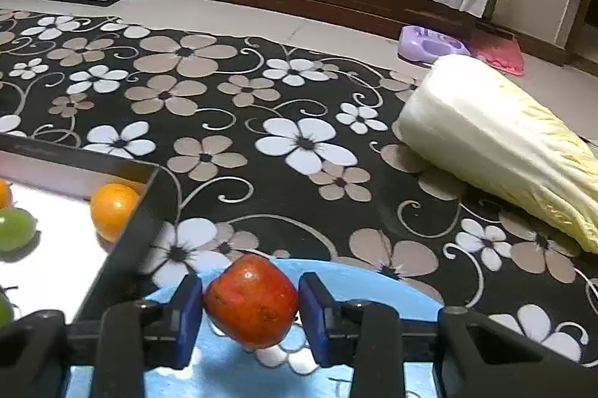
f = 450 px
the red fruit at <252, 301> grip opening: 2.8 cm.
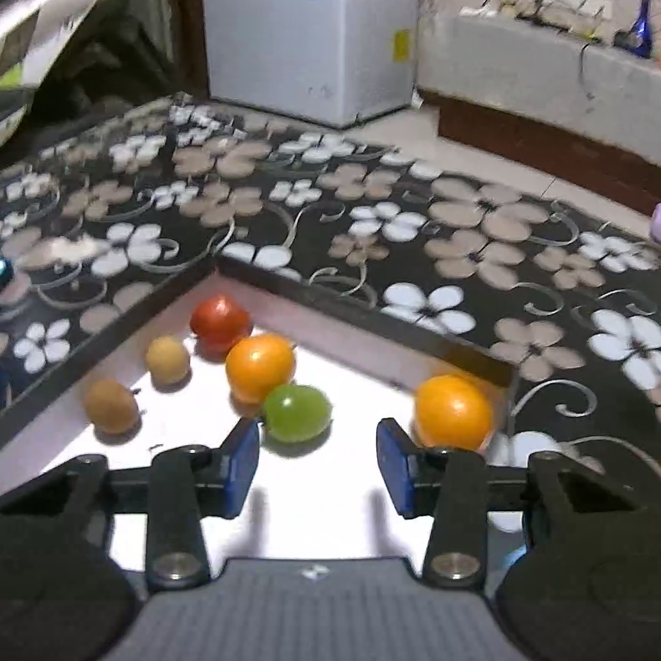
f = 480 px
the green tomato at <297, 411> grip opening: 2.9 cm.
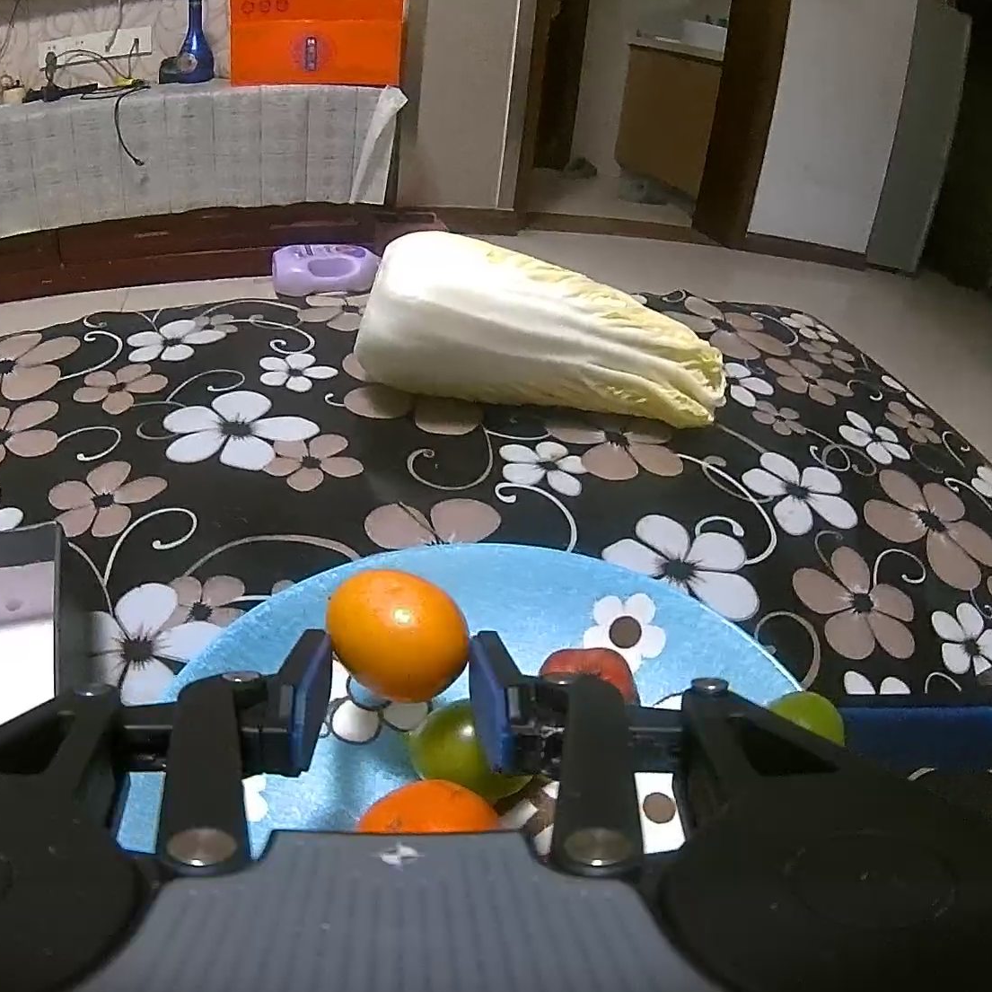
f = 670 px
the orange fruit at <395, 630> grip opening: 3.6 cm.
